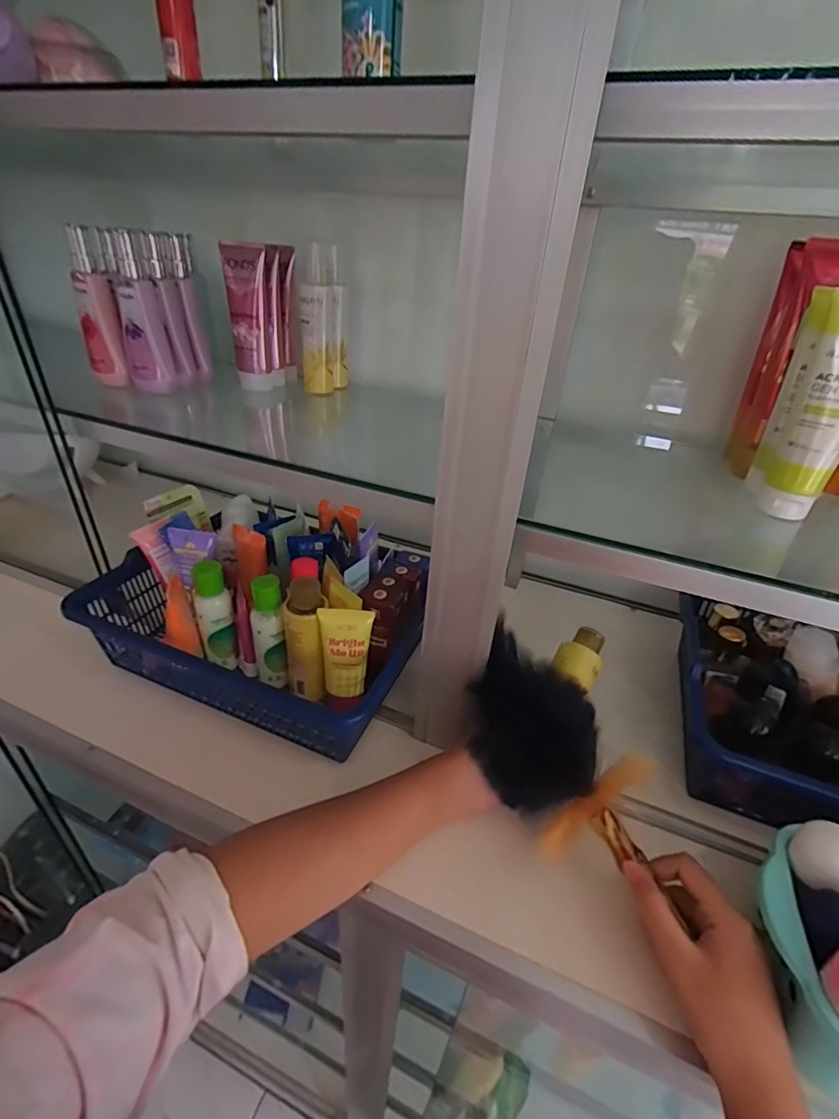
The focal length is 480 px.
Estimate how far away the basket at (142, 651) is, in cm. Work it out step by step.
Edges: (61, 612), (422, 628)
Real size ≈ 40.7 cm
Apparent size = √((422 − 61)² + (628 − 612)²) = 361 px
Depth = focal length × real size ÷ apparent size = 480 × 40.7 ÷ 361 = 54.1 cm
